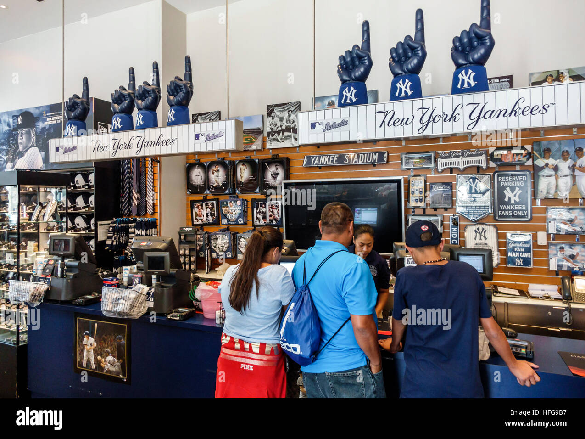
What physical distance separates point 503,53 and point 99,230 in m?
5.76

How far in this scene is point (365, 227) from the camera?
10.2ft

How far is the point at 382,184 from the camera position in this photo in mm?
4426

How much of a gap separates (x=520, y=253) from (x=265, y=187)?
3330mm

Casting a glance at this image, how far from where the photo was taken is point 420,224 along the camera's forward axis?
192cm

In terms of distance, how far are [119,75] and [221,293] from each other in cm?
499

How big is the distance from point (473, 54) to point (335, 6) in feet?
11.2

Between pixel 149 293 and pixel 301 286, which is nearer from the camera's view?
pixel 301 286

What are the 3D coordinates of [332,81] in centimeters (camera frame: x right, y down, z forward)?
(56, -194, 491)

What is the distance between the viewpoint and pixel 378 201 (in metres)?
4.45

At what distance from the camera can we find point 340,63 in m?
2.59

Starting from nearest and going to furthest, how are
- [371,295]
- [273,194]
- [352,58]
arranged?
[371,295], [352,58], [273,194]

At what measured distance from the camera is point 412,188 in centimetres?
438

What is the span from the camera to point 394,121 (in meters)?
2.36

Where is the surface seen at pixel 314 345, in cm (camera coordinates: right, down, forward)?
(12, 67, 185)

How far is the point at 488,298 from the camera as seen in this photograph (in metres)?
2.31

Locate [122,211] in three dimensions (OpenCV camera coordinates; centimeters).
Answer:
(-257, -13, 525)

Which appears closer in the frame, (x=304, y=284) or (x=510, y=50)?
(x=304, y=284)

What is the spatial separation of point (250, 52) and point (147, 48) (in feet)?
5.16

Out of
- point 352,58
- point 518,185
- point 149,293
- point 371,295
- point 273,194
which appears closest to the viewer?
point 371,295

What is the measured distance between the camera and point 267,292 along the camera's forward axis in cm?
207

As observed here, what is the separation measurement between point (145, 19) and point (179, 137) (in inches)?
136

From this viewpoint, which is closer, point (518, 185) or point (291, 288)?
point (291, 288)
